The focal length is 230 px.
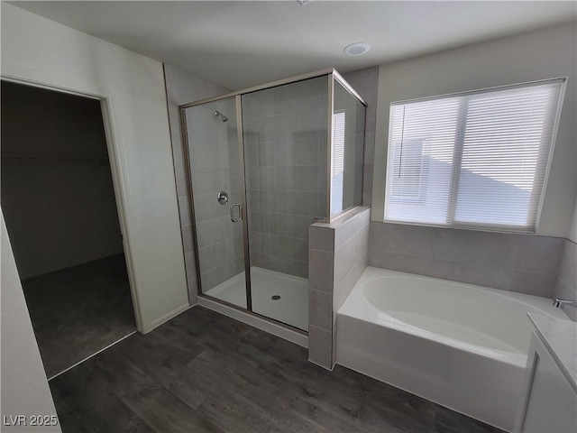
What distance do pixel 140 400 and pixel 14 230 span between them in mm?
3530

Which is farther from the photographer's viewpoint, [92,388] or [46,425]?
[92,388]

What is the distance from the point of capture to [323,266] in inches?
67.3

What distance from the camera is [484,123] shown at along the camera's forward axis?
1915 millimetres

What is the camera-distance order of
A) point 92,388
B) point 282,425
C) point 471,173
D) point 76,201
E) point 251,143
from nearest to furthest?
point 282,425
point 92,388
point 471,173
point 251,143
point 76,201

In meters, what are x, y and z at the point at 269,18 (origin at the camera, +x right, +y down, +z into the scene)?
(-0.13, -1.29, 1.52)

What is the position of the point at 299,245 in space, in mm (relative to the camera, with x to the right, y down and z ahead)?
(143, 371, 2955)

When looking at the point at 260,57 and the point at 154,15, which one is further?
the point at 260,57

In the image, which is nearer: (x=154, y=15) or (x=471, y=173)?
(x=154, y=15)

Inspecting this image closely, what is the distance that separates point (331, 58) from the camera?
208 centimetres

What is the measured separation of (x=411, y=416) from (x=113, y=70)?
3239 mm

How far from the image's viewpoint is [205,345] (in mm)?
2078

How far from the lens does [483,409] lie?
1.40 metres

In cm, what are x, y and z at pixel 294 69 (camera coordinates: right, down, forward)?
(6, -146, 233)

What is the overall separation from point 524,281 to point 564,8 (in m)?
1.90

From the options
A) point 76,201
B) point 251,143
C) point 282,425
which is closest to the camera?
point 282,425

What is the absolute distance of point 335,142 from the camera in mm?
1750

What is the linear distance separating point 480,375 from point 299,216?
2.04 meters

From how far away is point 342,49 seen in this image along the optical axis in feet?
6.28

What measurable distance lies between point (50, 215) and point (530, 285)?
6004 millimetres

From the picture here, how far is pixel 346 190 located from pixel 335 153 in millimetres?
452

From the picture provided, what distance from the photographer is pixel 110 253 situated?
4480 mm

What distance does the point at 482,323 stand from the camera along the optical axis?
6.66 feet
